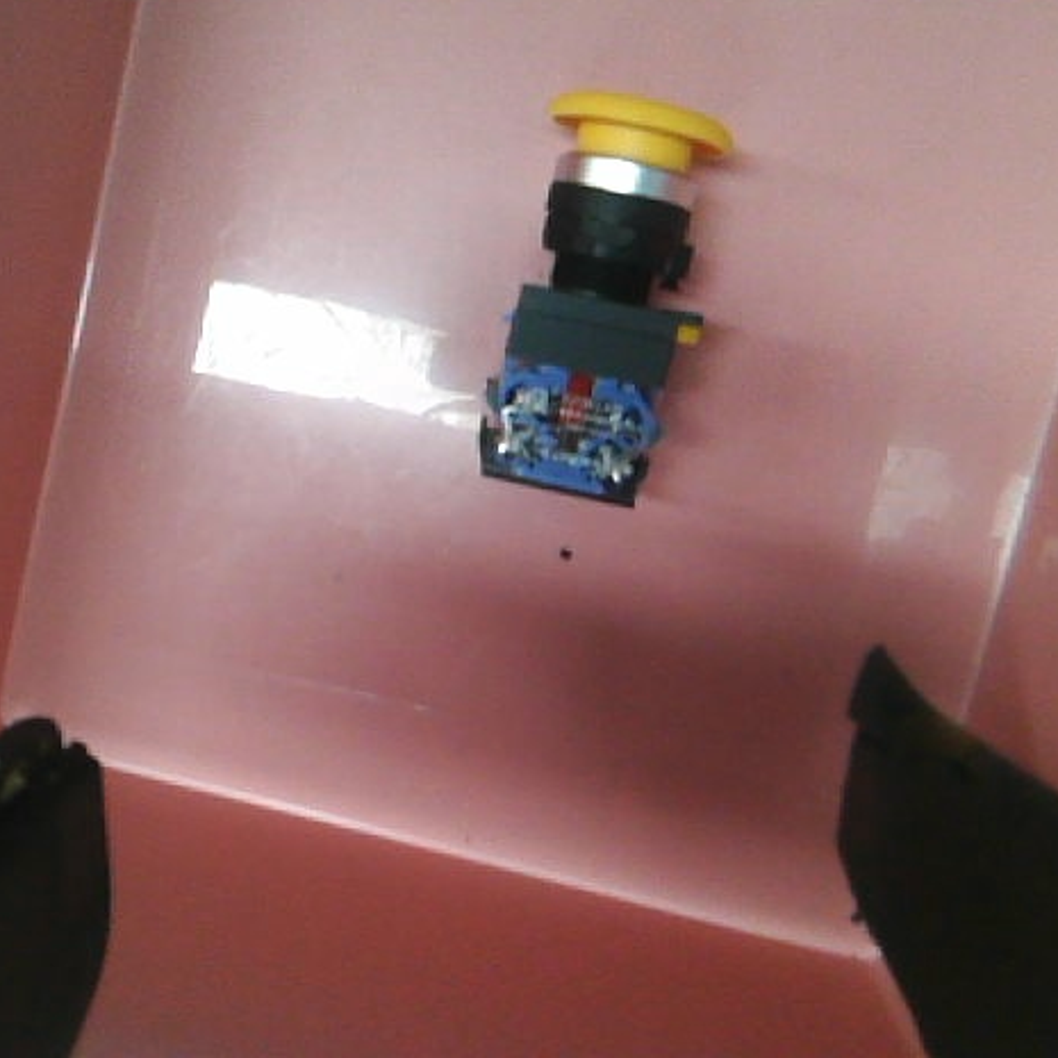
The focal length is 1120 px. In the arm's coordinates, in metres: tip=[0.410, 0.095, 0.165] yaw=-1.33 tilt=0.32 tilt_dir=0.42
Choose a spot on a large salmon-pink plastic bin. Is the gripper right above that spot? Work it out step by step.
Large salmon-pink plastic bin: at (474, 751)
Going straight down, the gripper lands at: (501, 595)
Gap right in the picture ≈ -0.007 m
Gap up in the picture ≈ -0.036 m
Picture right, in the arm's axes = (cos(yaw), sin(yaw)) = (cos(-1.33), sin(-1.33)) = (0.238, -0.971)
Picture up, in the arm's axes = (-sin(yaw), cos(yaw)) = (0.971, 0.238)
Move = gap right * picture right + gap up * picture up = -0.007 * (0.238, -0.971) + (-0.036) * (0.971, 0.238) = (-0.037, -0.002) m
New position = tip + move = (0.410, 0.095) + (-0.037, -0.002) = (0.373, 0.093) m
Distance to move = sqrt((-0.037)^2 + (-0.002)^2) = 0.037 m
Lined up (within 0.02 m)? 0.037 >= 0.02, so no
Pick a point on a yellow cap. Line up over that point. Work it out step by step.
Yellow cap: at (629, 126)
Going straight down, the gripper lands at: (501, 595)
Gap right in the picture ≈ 0.027 m
Gap up in the picture ≈ 0.095 m
Picture right, in the arm's axes = (cos(yaw), sin(yaw)) = (cos(-1.33), sin(-1.33)) = (0.238, -0.971)
Picture up, in the arm's axes = (-sin(yaw), cos(yaw)) = (0.971, 0.238)
Move = gap right * picture right + gap up * picture up = 0.027 * (0.238, -0.971) + 0.095 * (0.971, 0.238) = (0.099, -0.004) m
New position = tip + move = (0.410, 0.095) + (0.099, -0.004) = (0.509, 0.091) m
Distance to move = sqrt(0.099^2 + (-0.004)^2) = 0.099 m
Lined up before moving (within 0.02 m)? 0.099 >= 0.02, so no
